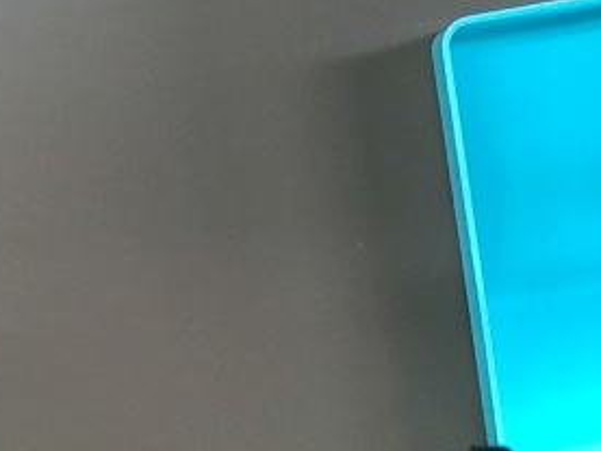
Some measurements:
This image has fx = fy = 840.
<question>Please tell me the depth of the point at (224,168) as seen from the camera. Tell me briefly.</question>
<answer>Around 55.3 cm.</answer>
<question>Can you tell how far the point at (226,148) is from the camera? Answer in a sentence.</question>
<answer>The camera is 55.0 cm from the point at (226,148).</answer>
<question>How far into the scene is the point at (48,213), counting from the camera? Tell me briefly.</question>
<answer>Around 56.1 cm.</answer>
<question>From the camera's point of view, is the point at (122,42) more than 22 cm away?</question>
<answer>yep</answer>
